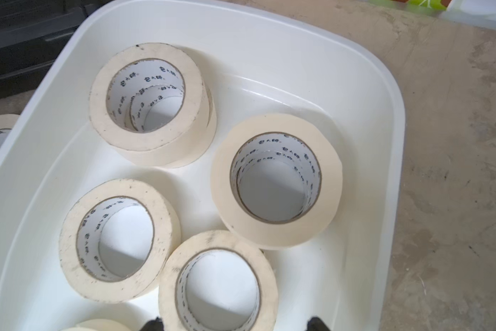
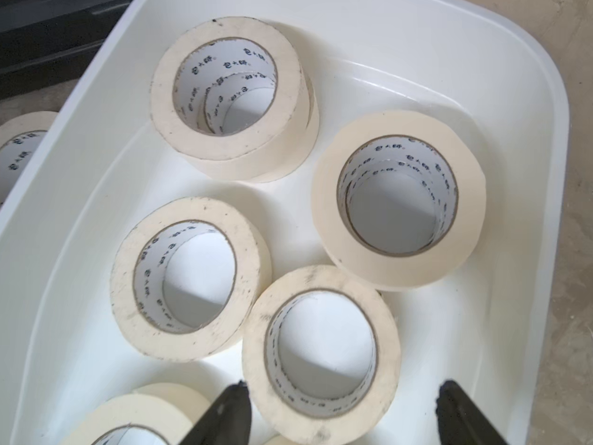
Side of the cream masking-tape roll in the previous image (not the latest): left.
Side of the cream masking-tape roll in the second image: left.
